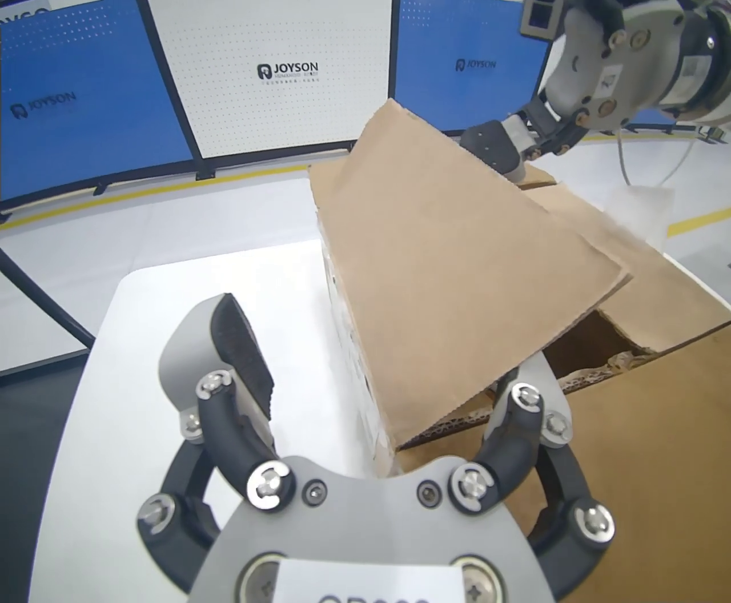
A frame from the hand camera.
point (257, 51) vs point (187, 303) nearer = point (187, 303)
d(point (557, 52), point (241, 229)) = 3.0 m
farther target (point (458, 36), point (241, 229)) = point (458, 36)
